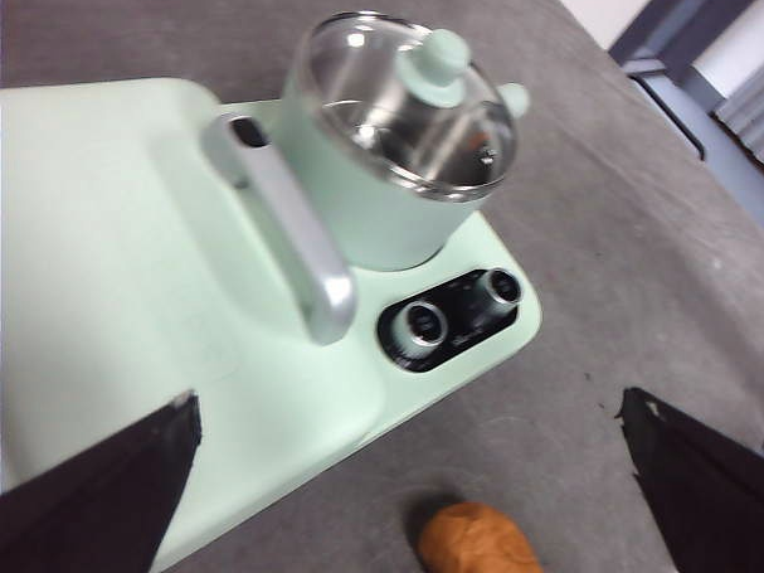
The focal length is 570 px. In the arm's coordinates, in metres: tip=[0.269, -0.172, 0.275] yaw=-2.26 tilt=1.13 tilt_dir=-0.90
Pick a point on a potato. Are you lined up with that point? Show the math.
Potato: pixel (478, 538)
Spot straight below the gripper: below the image
Gap right in the image ≈ 0.137 m
Gap up in the image ≈ 0.049 m
Image right, in the arm's axes = (cos(yaw), sin(yaw)) = (cos(-2.26), sin(-2.26)) = (-0.636, -0.772)
Image up, in the arm's axes = (-sin(yaw), cos(yaw)) = (0.772, -0.636)
Move = gap right × image right + gap up × image up = 0.137 × (-0.636, -0.772) + 0.049 × (0.772, -0.636) = (-0.049, -0.137) m
Goal = tip + move = (0.269, -0.172) + (-0.049, -0.137) = (0.220, -0.309) m
Distance to move = √((-0.049)² + (-0.137)²) = 0.145 m
Lined up (within 0.02 m)? 0.145 ≥ 0.02, so no
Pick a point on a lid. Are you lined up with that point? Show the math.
Lid: pixel (409, 101)
Spot straight below the gripper: below the image
Gap right in the image ≈ 0.034 m
Gap up in the image ≈ 0.261 m
Image right, in the arm's axes = (cos(yaw), sin(yaw)) = (cos(-2.26), sin(-2.26)) = (-0.636, -0.772)
Image up, in the arm's axes = (-sin(yaw), cos(yaw)) = (0.772, -0.636)
Move = gap right × image right + gap up × image up = 0.034 × (-0.636, -0.772) + 0.261 × (0.772, -0.636) = (0.180, -0.192) m
Goal = tip + move = (0.269, -0.172) + (0.180, -0.192) = (0.449, -0.364) m
Distance to move = √(0.180² + (-0.192)²) = 0.263 m
Lined up (within 0.02 m)? 0.263 ≥ 0.02, so no
